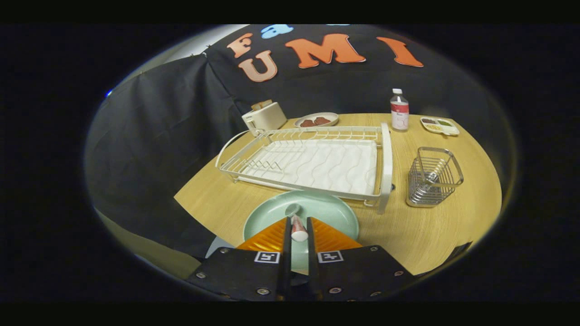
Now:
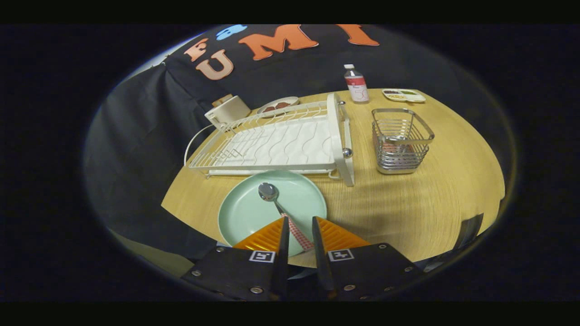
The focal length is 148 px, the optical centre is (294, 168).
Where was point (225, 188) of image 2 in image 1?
[254, 197]
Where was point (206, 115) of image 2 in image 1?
[244, 117]
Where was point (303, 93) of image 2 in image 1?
[342, 110]
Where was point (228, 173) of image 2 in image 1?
[260, 183]
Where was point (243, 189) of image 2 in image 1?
[275, 203]
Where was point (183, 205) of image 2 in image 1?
[200, 203]
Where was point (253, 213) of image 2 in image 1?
hidden
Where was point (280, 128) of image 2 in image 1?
[321, 146]
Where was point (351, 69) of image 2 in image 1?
[399, 95]
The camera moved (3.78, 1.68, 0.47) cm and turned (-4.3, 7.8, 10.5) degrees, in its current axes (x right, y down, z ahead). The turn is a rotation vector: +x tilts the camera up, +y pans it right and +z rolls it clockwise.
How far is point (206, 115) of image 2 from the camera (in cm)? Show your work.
Match in image 1: (244, 117)
Lens distortion: too large to triangulate
Depth by eye ~ 53.5 cm
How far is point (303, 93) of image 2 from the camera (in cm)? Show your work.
Match in image 1: (342, 110)
Lens distortion: too large to triangulate
Depth by eye ~ 66.9 cm
